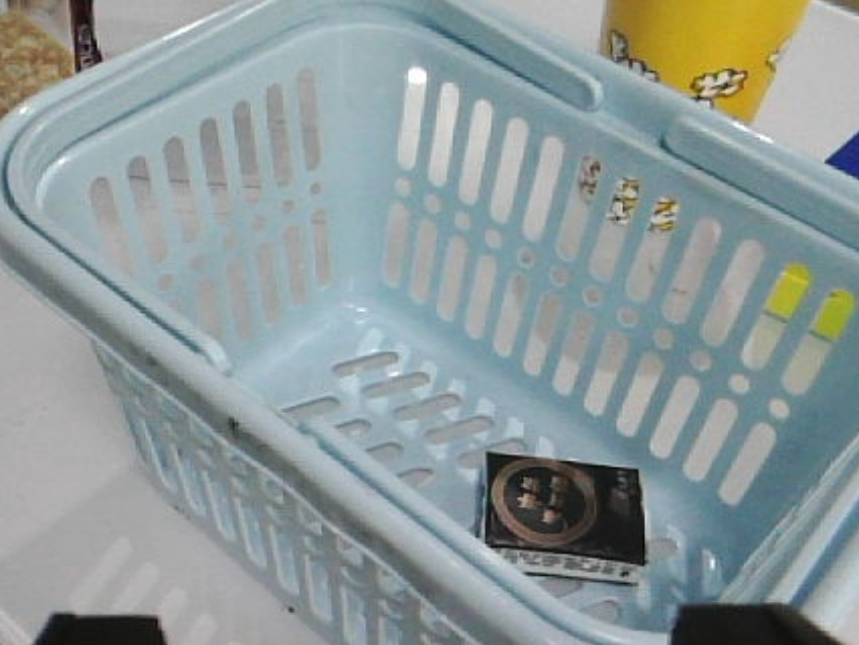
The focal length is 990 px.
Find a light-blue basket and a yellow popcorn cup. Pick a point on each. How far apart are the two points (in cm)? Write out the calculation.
Light-blue basket: pixel (370, 235), depth ≈ 52.3 cm
Yellow popcorn cup: pixel (702, 23), depth ≈ 50.6 cm
Difference in the image plane ≈ 19.7 cm
Depth difference = 52.3 - 50.6 = 1.7 cm
Total distance = sqrt(difference in the image plane^2 + depth difference^2) = sqrt(19.7^2 + 1.7^2) = 19.8 cm
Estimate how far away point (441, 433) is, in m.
0.507
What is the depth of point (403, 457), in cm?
49.4
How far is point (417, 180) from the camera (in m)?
0.484
